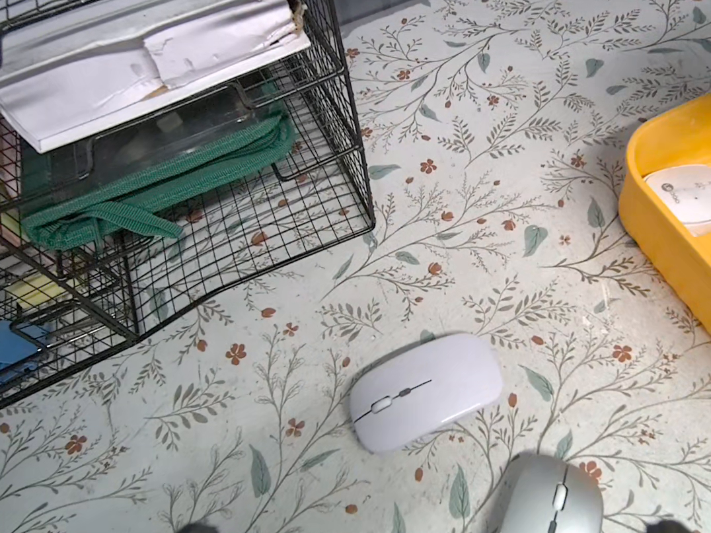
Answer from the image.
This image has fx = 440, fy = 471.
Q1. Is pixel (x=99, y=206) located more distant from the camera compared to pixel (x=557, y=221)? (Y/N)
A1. N

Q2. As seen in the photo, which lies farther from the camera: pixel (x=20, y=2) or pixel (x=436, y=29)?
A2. Checking pixel (x=20, y=2) against pixel (x=436, y=29), the farther from the camera turns out to be pixel (x=436, y=29).

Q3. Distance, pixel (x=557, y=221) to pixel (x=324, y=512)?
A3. The vector from pixel (x=557, y=221) to pixel (x=324, y=512) has a length of 0.285 m.

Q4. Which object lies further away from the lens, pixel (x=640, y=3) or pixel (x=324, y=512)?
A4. Between pixel (x=640, y=3) and pixel (x=324, y=512), the object deeper in the scene is pixel (x=640, y=3).

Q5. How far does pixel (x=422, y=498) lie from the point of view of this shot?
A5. The range from the camera to pixel (x=422, y=498) is 0.288 m.

